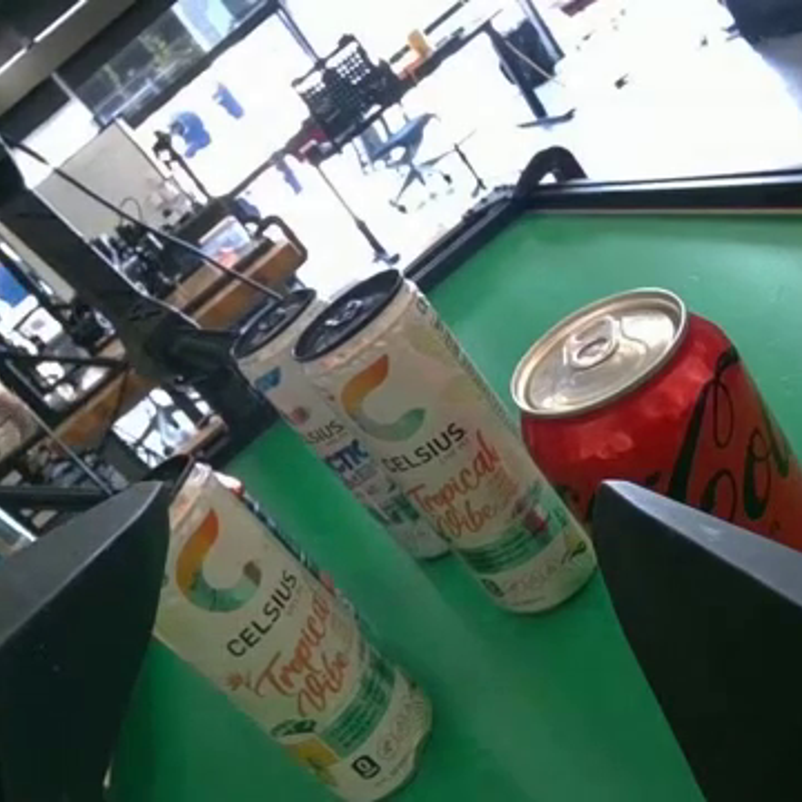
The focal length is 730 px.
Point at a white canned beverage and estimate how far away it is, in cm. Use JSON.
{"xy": [382, 355], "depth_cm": 27.0}
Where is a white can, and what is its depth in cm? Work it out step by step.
Location: (257, 624)
Edge pixels: (227, 694), (331, 590)
Apparent size = √((331 − 227)² + (694 − 590)²) = 147 px
Real size ≈ 5.3 cm
Depth = focal length × real size ÷ apparent size = 730 × 5.3 ÷ 147 = 26.3 cm
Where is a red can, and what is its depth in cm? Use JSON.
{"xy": [642, 408], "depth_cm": 19.1}
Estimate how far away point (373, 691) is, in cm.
28.5
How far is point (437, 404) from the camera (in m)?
0.28
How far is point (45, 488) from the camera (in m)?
0.76
